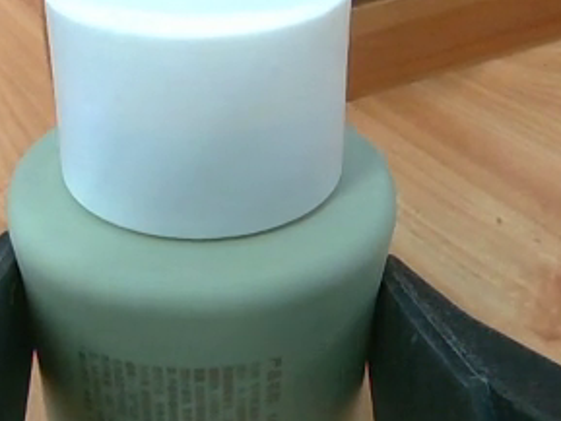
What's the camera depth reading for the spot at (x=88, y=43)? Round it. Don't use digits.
Ten centimetres.

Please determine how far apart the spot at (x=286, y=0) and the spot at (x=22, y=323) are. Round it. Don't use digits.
Seven centimetres.

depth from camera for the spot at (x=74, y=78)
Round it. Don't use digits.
Ten centimetres.

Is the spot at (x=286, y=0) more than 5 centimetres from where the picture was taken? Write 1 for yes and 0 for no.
1

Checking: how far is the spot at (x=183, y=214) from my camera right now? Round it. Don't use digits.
Ten centimetres.

